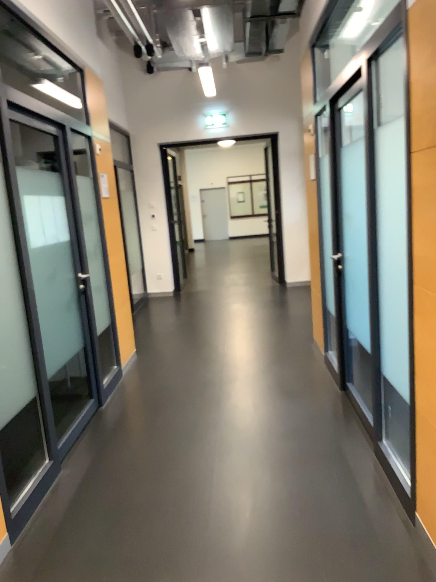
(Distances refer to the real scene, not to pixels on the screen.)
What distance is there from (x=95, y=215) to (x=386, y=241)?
2.59 meters

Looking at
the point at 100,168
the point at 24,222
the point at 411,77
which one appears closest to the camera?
the point at 411,77

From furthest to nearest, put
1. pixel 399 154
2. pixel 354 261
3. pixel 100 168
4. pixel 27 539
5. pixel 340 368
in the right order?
pixel 100 168
pixel 340 368
pixel 354 261
pixel 27 539
pixel 399 154

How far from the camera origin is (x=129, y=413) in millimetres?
3537

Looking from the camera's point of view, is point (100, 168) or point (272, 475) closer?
point (272, 475)

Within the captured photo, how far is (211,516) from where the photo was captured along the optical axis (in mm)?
2309

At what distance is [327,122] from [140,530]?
2715mm

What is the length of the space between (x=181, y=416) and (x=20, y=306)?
4.67ft

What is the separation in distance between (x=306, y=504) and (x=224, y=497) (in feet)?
1.32

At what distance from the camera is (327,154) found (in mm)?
3387

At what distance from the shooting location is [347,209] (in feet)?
10.8

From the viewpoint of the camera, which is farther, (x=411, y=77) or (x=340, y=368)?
(x=340, y=368)

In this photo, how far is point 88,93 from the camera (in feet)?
12.9

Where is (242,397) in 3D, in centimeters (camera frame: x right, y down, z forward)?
(18, 81, 364)

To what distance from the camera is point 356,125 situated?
282 centimetres

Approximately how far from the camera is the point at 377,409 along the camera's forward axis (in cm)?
277

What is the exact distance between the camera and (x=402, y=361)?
6.84ft

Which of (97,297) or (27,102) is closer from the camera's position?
(27,102)

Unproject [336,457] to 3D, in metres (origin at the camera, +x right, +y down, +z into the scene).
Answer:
(0.65, 0.93, 2.73)

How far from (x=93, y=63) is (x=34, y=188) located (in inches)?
67.3

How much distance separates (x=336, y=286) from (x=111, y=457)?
1.95m

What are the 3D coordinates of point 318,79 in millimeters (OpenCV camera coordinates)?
(807, -1707, 3988)

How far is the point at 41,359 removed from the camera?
2.62 metres
